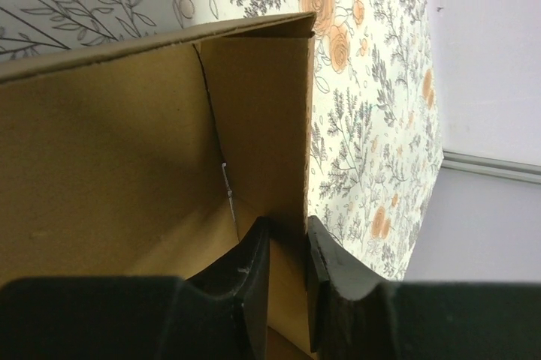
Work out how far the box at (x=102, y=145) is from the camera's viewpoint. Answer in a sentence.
Its depth is about 11cm.
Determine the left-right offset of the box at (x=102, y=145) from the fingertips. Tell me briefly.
About 6cm to the left, I think.
